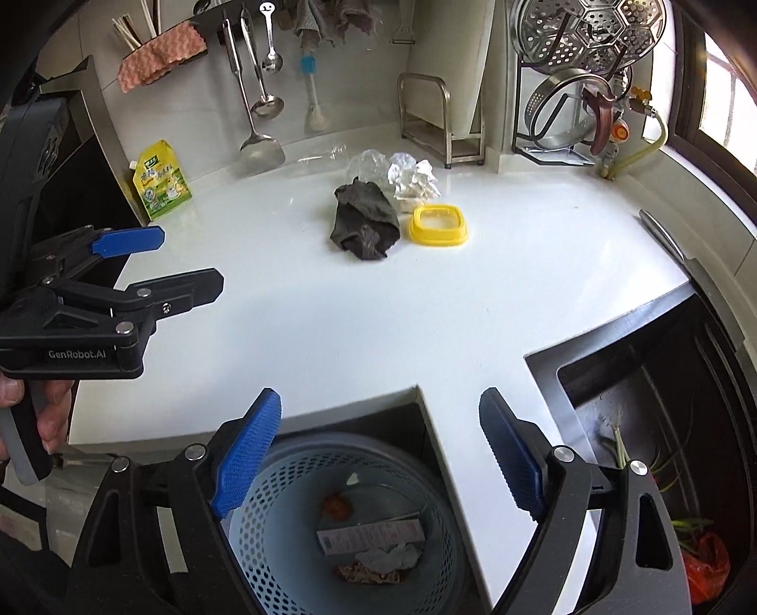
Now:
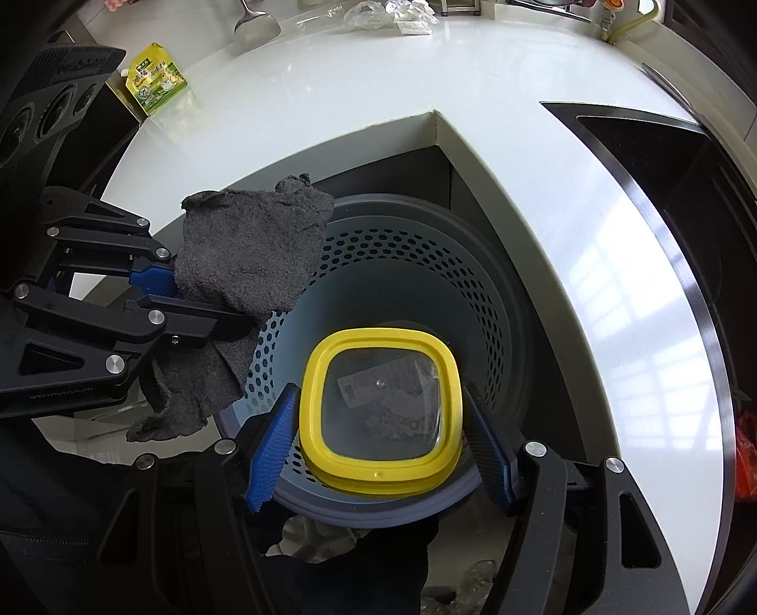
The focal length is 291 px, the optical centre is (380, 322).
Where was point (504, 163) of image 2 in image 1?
[465, 468]
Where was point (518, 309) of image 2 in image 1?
[460, 552]
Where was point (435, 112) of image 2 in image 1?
[417, 387]
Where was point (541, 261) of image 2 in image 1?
[471, 556]
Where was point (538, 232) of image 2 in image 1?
[474, 539]
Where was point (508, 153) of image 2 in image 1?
[472, 454]
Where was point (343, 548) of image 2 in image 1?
out of view
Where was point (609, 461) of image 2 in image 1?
on the gripper
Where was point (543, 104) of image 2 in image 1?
[525, 360]
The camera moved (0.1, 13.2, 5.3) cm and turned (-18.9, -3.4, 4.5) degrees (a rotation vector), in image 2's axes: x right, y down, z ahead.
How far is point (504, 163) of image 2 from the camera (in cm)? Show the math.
In image 1: (465, 468)
Lens distortion: too large to triangulate
Depth ≈ 14.7 cm
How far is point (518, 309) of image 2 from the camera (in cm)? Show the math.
In image 1: (460, 552)
Lens distortion: too large to triangulate
Depth ≈ 18.3 cm
